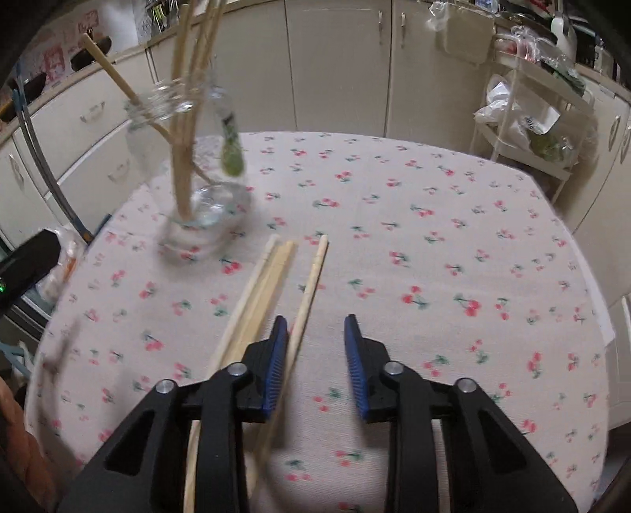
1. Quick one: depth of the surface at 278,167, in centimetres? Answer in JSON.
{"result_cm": 22.3}
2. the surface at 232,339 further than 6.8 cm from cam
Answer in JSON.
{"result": true}
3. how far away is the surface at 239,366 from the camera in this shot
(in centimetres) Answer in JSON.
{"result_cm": 8.1}
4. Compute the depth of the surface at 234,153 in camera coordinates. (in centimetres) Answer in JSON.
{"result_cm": 15.0}
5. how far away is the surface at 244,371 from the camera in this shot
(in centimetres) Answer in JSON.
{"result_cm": 7.8}
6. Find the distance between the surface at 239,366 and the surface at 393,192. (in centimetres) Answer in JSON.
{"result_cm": 17.4}
